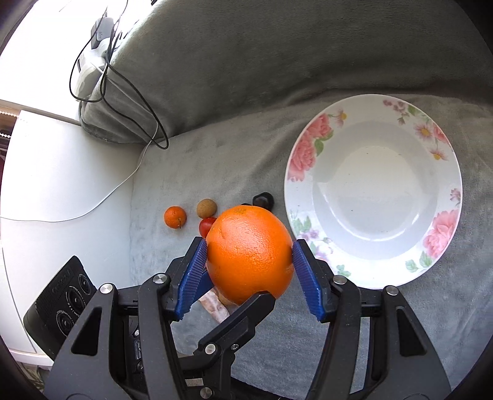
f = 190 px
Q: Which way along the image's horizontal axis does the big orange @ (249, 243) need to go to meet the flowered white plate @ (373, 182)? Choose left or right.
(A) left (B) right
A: (B) right
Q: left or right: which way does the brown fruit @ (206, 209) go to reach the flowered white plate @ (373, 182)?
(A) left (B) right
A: (B) right
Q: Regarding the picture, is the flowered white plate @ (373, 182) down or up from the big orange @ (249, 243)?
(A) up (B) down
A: (A) up
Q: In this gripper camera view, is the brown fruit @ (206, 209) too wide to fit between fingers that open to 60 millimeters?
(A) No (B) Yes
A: (A) No
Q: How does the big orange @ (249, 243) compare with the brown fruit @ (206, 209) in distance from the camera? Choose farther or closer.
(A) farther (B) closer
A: (B) closer
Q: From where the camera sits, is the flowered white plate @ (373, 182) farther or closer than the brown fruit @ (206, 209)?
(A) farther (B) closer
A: (B) closer
